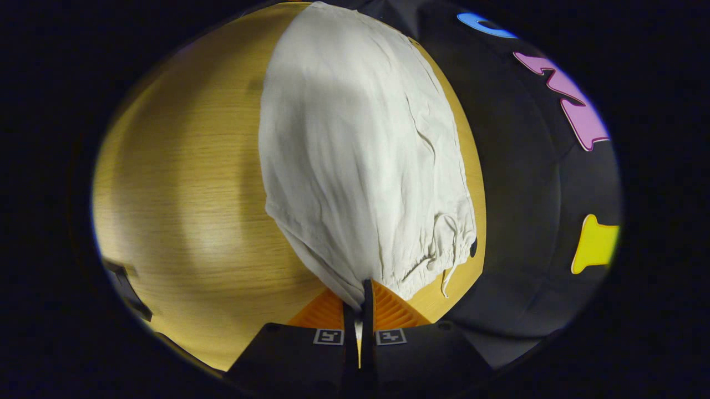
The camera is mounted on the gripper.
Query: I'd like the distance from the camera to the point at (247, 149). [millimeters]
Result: Roughly 95 millimetres
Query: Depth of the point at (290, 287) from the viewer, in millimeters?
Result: Roughly 109 millimetres
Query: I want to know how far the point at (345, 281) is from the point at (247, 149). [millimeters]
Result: Roughly 121 millimetres
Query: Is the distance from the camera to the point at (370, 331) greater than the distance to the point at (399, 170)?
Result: No
